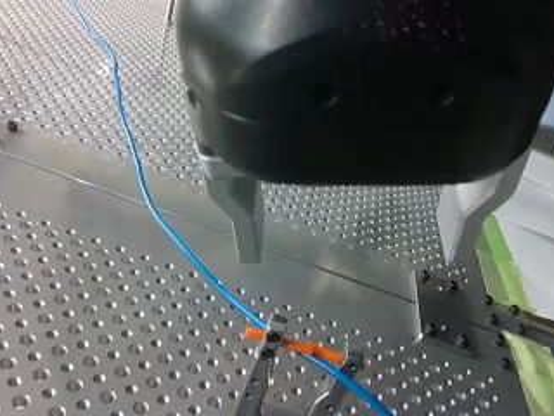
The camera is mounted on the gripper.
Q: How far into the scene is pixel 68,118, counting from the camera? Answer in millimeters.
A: 575 millimeters
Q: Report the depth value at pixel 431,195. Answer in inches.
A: 28.0 inches
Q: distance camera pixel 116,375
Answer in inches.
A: 13.1 inches
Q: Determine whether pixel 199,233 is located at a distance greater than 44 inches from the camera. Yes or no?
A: no
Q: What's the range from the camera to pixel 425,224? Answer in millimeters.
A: 627 millimeters
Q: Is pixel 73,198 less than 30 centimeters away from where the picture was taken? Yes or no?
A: no
